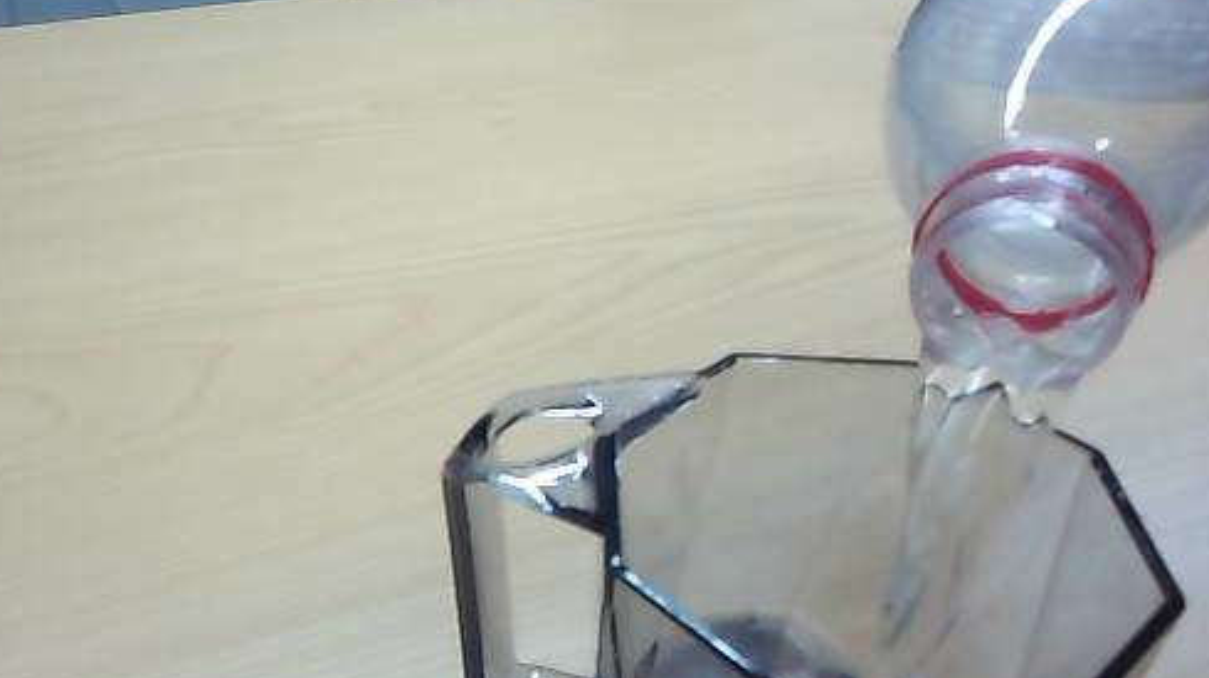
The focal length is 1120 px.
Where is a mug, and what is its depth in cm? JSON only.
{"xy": [889, 597], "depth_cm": 21.4}
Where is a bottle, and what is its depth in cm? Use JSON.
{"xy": [1076, 104], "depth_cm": 17.3}
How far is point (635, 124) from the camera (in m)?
0.538
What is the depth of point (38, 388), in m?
0.360
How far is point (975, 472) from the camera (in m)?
0.189
